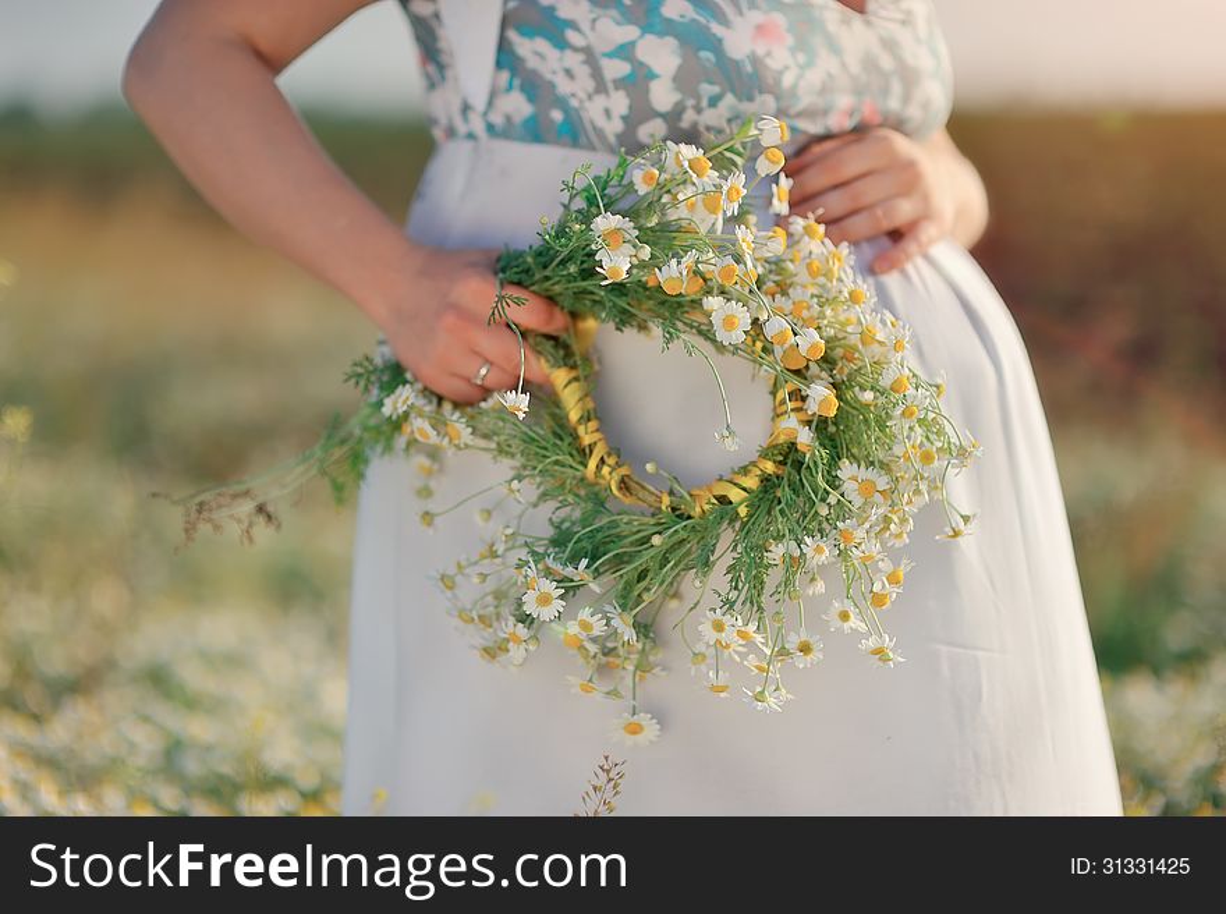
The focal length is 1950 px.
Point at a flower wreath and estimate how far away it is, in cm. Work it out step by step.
Location: (659, 524)
Edge pixels: (576, 691), (782, 123)
Apparent size = sqrt((782 - 576)^2 + (691 - 123)^2) = 604 px
Physical size ≈ 37.0 cm
Distance from the camera = focal length * physical size / apparent size = 1950 * 37.0 / 604 = 119.5 cm
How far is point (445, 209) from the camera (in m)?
1.309
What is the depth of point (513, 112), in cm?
126.4
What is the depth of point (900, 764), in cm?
121.9
